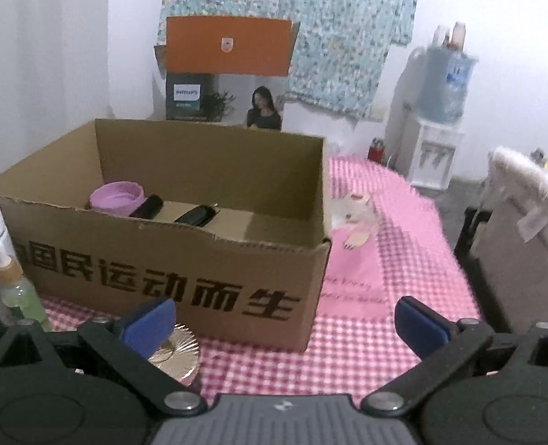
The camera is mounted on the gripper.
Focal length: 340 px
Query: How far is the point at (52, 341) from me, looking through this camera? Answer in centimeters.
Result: 7.2 cm
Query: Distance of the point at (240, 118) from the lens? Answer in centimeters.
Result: 124.4 cm
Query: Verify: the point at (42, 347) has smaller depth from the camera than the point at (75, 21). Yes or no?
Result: yes
